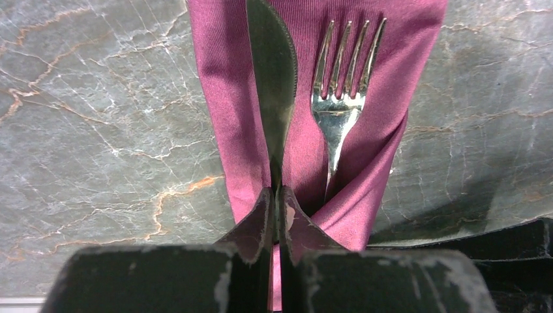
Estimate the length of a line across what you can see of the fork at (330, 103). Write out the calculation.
Physical size ≈ 2.5 cm
Edges: (311, 98), (360, 111)
Size in pixels = sqrt((360 - 311)^2 + (111 - 98)^2) = 51 px
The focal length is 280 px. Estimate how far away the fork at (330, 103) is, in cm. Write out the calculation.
Distance from the camera = focal length * physical size / size in pixels = 280 * 2.5 / 51 = 13.7 cm
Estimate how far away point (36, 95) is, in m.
0.145
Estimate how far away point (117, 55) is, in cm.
13.2
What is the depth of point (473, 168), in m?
0.175
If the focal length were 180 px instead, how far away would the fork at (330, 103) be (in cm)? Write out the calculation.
Distance from the camera = focal length * physical size / size in pixels = 180 * 2.5 / 51 = 8.8 cm
